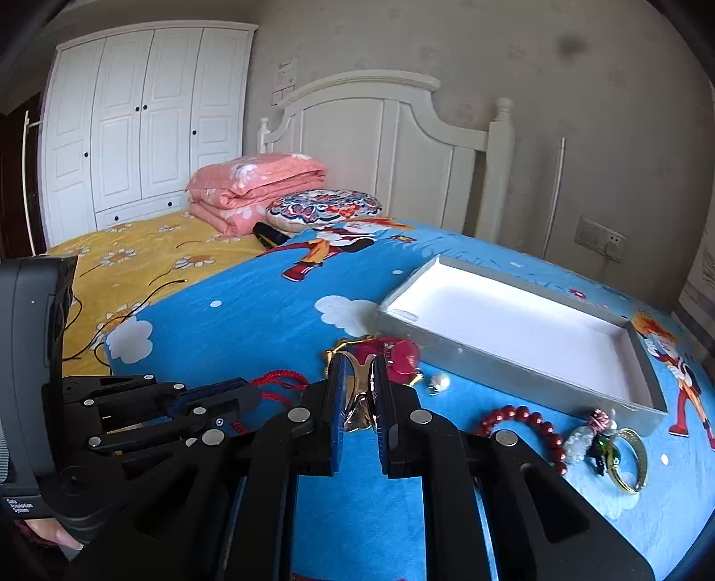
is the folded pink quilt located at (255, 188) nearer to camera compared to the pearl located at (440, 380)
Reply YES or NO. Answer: NO
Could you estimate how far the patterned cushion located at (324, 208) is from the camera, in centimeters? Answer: 75.0
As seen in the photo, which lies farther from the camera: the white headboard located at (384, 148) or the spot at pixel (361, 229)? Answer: white headboard located at (384, 148)
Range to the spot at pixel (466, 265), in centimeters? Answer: 33.2
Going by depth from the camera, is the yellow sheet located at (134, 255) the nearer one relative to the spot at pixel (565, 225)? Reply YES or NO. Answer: NO
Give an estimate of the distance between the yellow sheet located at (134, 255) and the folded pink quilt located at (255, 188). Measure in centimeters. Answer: 55.5
